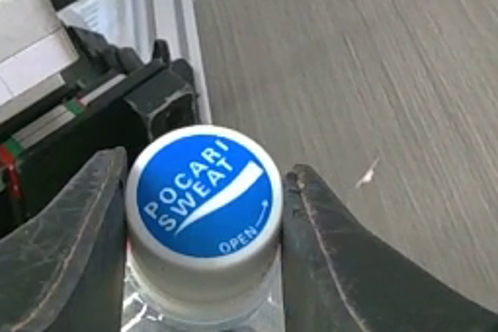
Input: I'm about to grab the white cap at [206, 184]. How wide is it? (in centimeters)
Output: 2.1 centimeters
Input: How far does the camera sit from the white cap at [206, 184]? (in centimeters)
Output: 12.6 centimeters
